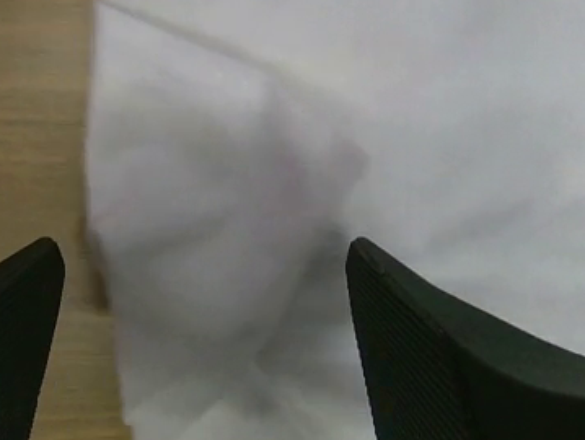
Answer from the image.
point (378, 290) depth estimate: 12.4 cm
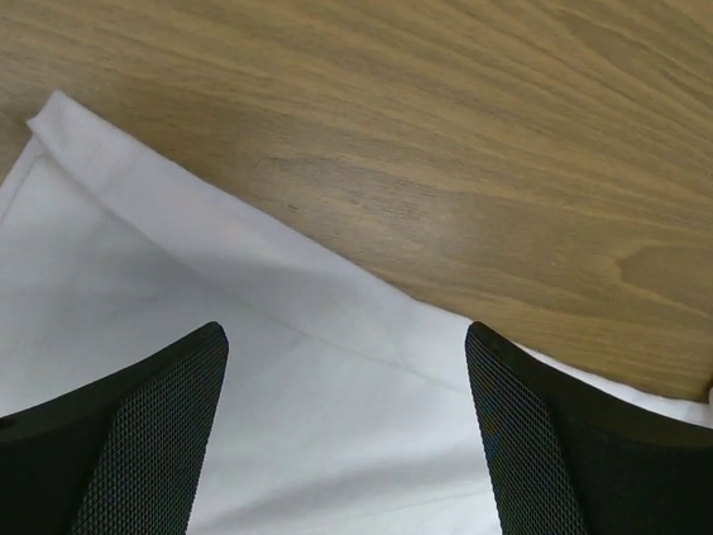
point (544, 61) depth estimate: 21.1 cm
